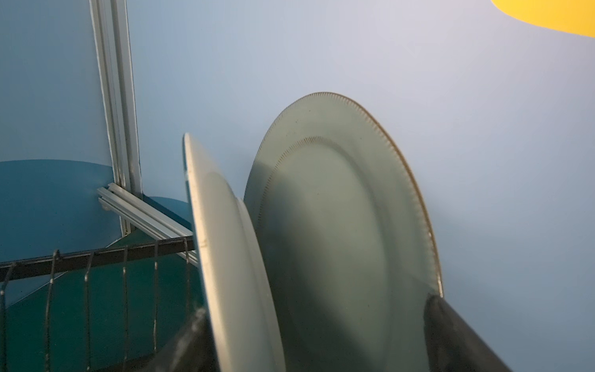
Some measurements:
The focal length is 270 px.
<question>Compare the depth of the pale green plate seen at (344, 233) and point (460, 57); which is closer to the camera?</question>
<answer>The pale green plate seen at (344, 233).</answer>
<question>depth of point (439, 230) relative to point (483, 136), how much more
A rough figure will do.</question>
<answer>63 mm.</answer>
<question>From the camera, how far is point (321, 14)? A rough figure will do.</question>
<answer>278 mm.</answer>
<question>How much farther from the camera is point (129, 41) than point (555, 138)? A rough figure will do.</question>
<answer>197 mm.</answer>
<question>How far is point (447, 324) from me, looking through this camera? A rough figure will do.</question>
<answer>76 mm.</answer>
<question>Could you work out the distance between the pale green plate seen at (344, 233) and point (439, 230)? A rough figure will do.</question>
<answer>222 mm.</answer>
